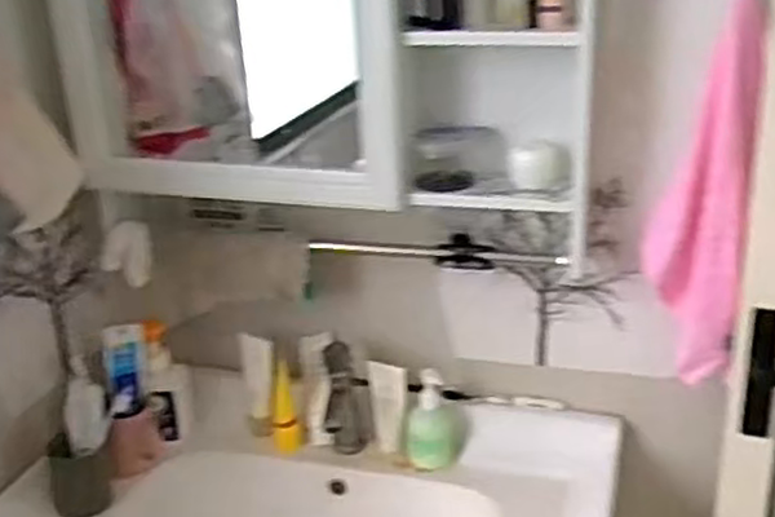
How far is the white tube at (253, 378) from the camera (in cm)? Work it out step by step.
Edges: (254, 335), (265, 435)
True span ~ 15.6 cm
Apparent span = sqrt((265 - 254)**2 + (435 - 335)**2) = 101 px
Focal length ~ 910 px
Distance = focal length * true span / apparent span = 910 * 15.6 / 101 = 140.6 cm
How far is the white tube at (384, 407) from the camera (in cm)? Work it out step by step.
Edges: (386, 363), (386, 454)
True span ~ 13.8 cm
Apparent span = 454 - 363 = 91 px
Distance = focal length * true span / apparent span = 910 * 13.8 / 91 = 138.0 cm
